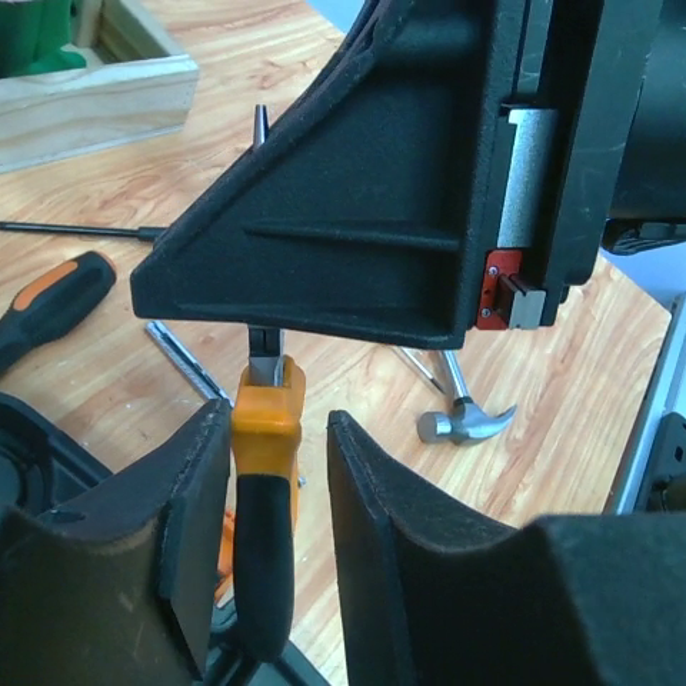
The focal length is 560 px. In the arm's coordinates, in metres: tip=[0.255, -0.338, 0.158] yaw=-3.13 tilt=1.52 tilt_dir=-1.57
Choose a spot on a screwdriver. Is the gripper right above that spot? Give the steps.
Screwdriver: pixel (53, 303)
Going straight down, the gripper lands at: (277, 417)
Gap right in the picture ≈ -0.080 m
Gap up in the picture ≈ 0.104 m
Picture right, in the arm's axes = (cos(yaw), sin(yaw)) = (cos(-3.13), sin(-3.13)) = (-1.000, -0.012)
Picture up, in the arm's axes = (-sin(yaw), cos(yaw)) = (0.012, -1.000)
Move = gap right * picture right + gap up * picture up = -0.080 * (-1.000, -0.012) + 0.104 * (0.012, -1.000) = (0.081, -0.103) m
Goal = tip + move = (0.255, -0.338) + (0.081, -0.103) = (0.336, -0.441) m
Distance to move = sqrt(0.081^2 + (-0.103)^2) = 0.131 m
Lined up (within 0.02 m)? 0.131 >= 0.02, so no
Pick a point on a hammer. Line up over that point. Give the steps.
Hammer: pixel (466, 425)
Going straight down, the gripper lands at: (277, 417)
Gap right in the picture ≈ 0.168 m
Gap up in the picture ≈ 0.098 m
Picture right, in the arm's axes = (cos(yaw), sin(yaw)) = (cos(-3.13), sin(-3.13)) = (-1.000, -0.012)
Picture up, in the arm's axes = (-sin(yaw), cos(yaw)) = (0.012, -1.000)
Move = gap right * picture right + gap up * picture up = 0.168 * (-1.000, -0.012) + 0.098 * (0.012, -1.000) = (-0.167, -0.100) m
Goal = tip + move = (0.255, -0.338) + (-0.167, -0.100) = (0.088, -0.438) m
Distance to move = sqrt((-0.167)^2 + (-0.100)^2) = 0.195 m
Already lined up (within 0.02 m)? 0.195 >= 0.02, so no
